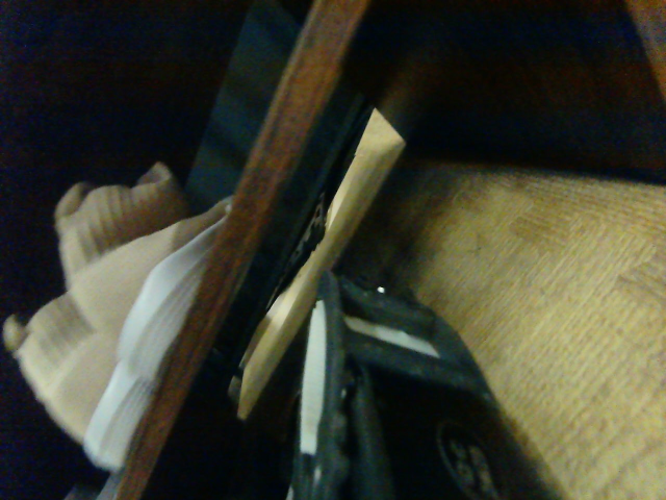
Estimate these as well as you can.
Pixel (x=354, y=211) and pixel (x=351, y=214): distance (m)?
0.012
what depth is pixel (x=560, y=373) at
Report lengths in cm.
10.9
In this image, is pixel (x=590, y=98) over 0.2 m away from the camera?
Nope
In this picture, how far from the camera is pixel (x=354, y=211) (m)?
0.395
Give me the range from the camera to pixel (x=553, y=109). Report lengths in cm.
12.0
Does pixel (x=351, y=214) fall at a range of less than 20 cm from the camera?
Nope
